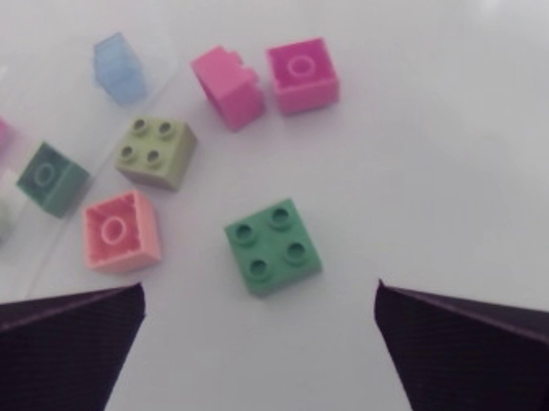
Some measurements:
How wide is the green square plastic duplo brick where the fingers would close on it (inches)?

1.2 inches

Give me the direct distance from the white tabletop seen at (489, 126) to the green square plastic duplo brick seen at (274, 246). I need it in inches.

5.2 inches

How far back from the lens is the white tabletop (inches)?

6.6 inches

